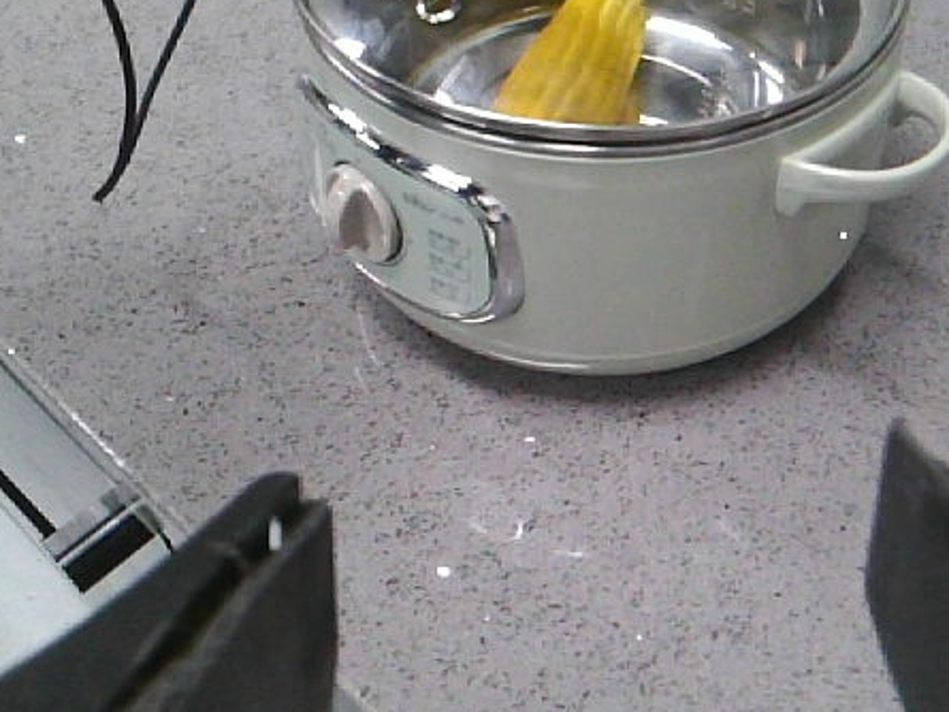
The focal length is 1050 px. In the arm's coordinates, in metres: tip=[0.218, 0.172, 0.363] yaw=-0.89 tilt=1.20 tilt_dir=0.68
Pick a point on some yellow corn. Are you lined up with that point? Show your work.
Yellow corn: pixel (578, 54)
Going straight down, the gripper lands: below the picture
Error right in the picture ≈ -0.003 m
Error up in the picture ≈ 0.319 m
Picture right, in the arm's axes = (cos(yaw), sin(yaw)) = (cos(-0.89), sin(-0.89)) = (0.629, -0.777)
Picture up, in the arm's axes = (-sin(yaw), cos(yaw)) = (0.777, 0.629)
Move = error right × picture right + error up × picture up = -0.003 × (0.629, -0.777) + 0.319 × (0.777, 0.629) = (0.246, 0.203) m
New position = tip + move = (0.218, 0.172) + (0.246, 0.203) = (0.464, 0.375) m
Distance to move = √(0.246² + 0.203²) = 0.319 m
Lined up (within 0.02 m)? 0.319 ≥ 0.02, so no
